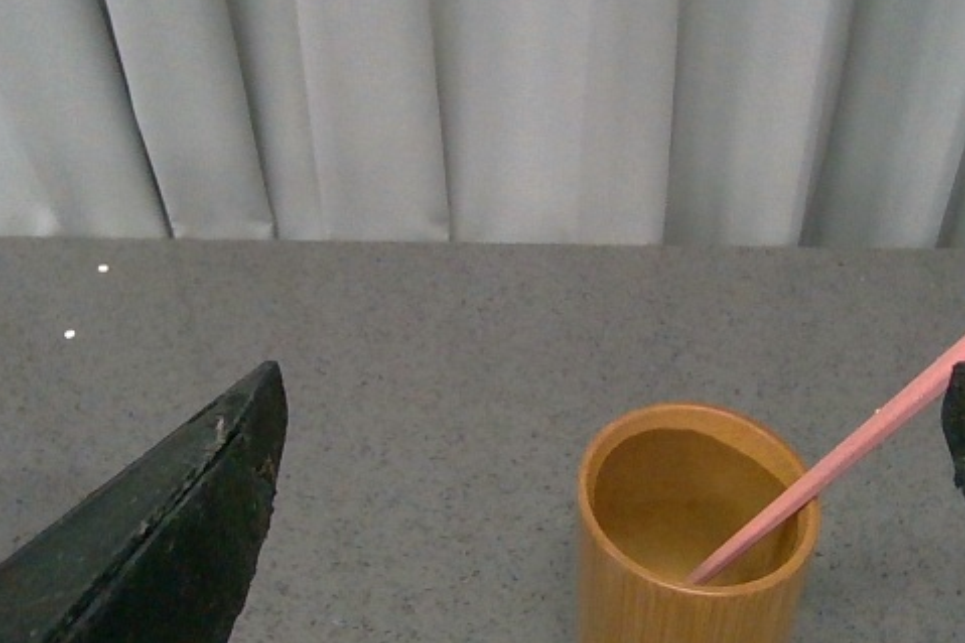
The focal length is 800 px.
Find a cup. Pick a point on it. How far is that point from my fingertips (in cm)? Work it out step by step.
Where the fingertips would meet: at (595, 384), depth ≈ 10.0 cm
Cup: at (673, 476), depth ≈ 32.3 cm
Forward = object depth - fingertip depth = 32.3 - 10.0 = 22.3 cm
Right of the fingertips ≈ 4.9 cm
Down from the fingertips ≈ 8.8 cm
Total distance = √(forward² + right² + down²) = √(22.3² + 4.9² + 8.8²) = 24.5 cm
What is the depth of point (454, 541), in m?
0.403
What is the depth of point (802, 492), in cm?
27.0
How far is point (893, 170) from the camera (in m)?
0.642
